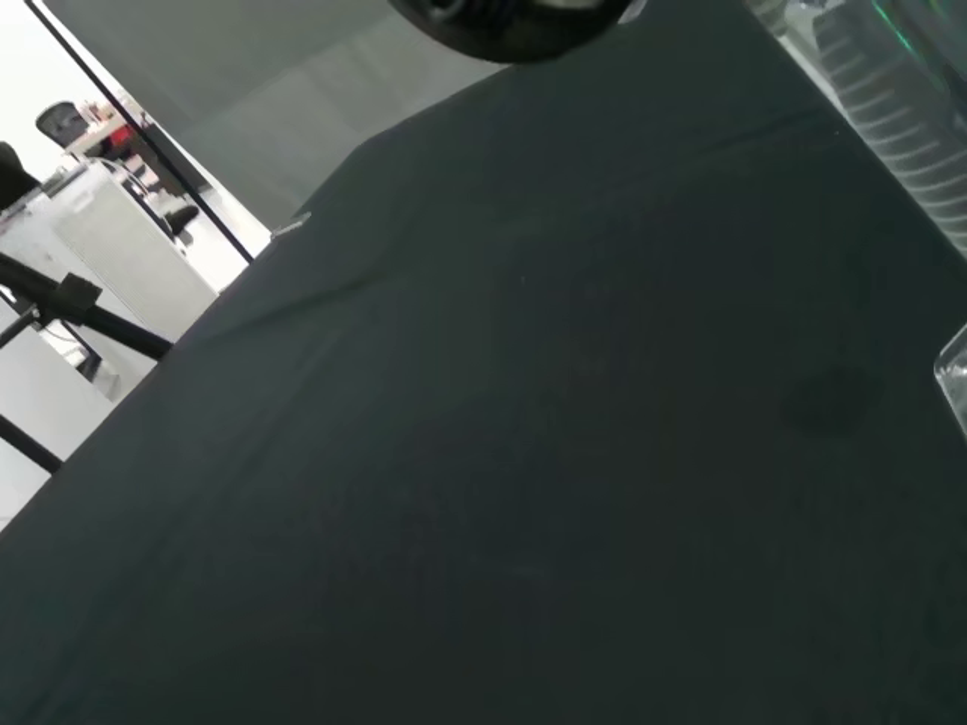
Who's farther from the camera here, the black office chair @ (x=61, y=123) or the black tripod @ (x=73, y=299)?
the black office chair
